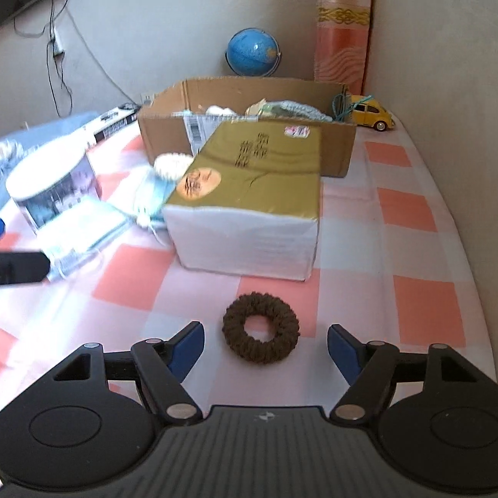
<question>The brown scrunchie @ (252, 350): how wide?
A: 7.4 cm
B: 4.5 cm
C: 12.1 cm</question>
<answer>B: 4.5 cm</answer>
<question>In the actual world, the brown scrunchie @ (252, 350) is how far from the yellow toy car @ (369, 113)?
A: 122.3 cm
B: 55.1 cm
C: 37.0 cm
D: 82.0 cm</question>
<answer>C: 37.0 cm</answer>
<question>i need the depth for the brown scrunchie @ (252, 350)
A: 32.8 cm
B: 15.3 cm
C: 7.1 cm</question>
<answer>B: 15.3 cm</answer>
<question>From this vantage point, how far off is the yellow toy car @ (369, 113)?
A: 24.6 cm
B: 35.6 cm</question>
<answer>B: 35.6 cm</answer>
